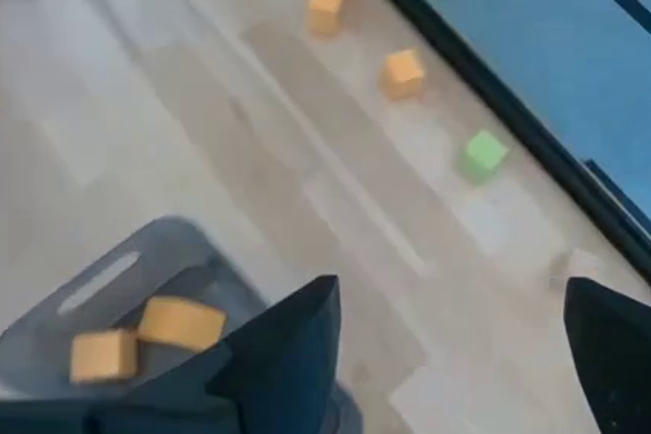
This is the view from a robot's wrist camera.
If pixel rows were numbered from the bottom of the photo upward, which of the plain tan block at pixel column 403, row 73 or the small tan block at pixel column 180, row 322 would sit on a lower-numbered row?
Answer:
the small tan block
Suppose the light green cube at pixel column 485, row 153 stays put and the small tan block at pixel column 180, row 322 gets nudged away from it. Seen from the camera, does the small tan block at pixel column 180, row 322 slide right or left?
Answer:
left
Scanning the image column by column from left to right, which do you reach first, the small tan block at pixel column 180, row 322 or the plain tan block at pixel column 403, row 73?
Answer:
the small tan block
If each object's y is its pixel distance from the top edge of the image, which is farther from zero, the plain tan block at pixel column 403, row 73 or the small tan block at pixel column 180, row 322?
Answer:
the small tan block
